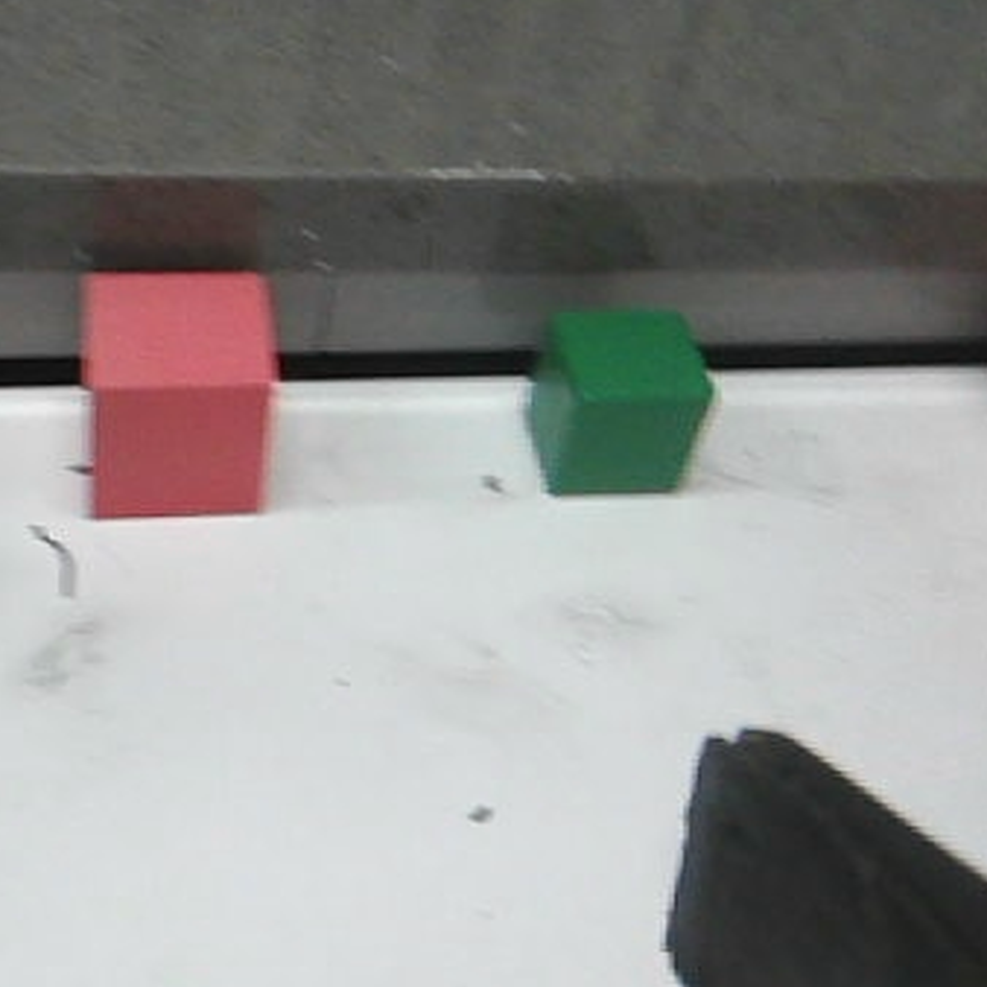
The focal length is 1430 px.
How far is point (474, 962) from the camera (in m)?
0.38
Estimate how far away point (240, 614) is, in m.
0.46
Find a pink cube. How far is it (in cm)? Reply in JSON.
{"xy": [176, 343], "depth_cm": 45.8}
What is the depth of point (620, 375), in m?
0.48
